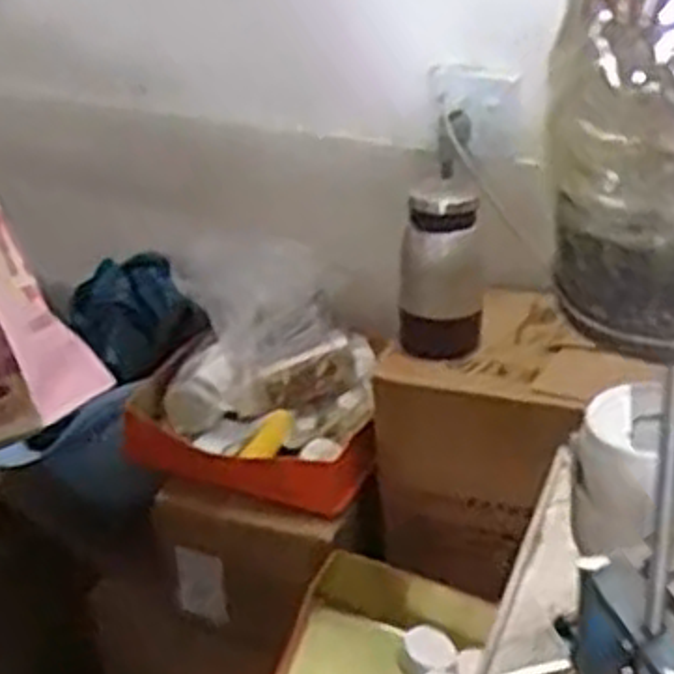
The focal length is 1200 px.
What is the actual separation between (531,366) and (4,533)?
2.300 ft

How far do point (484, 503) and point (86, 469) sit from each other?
1.522 ft

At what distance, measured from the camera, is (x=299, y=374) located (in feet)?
4.281

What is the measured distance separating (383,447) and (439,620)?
0.183m

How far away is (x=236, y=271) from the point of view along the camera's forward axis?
1.417 meters

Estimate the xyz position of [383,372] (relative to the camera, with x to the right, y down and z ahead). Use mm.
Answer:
(47, 35, 1197)

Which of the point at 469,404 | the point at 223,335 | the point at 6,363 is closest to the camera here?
the point at 6,363

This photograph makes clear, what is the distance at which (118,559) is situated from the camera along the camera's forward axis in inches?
54.49

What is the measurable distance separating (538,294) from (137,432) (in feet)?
1.444

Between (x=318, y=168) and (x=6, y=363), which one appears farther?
(x=318, y=168)

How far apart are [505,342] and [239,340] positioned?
0.320 meters

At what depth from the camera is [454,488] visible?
1.198 meters

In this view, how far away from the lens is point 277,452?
1.231 meters

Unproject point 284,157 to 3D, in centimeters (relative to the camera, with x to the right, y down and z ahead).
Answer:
(-5.8, -20.0, 134.7)

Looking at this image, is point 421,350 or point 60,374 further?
point 421,350

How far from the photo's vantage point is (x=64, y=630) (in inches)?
58.42

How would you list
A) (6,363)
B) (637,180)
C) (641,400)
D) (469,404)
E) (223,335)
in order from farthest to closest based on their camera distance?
1. (223,335)
2. (469,404)
3. (6,363)
4. (641,400)
5. (637,180)

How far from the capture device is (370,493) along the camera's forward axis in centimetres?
125.4

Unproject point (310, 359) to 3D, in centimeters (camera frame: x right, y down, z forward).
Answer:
(-2.8, 2.5, 131.8)

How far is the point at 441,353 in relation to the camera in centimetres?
118.7

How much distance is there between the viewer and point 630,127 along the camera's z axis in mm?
234

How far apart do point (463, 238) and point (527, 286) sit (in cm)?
10.2

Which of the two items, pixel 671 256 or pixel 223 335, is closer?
pixel 671 256
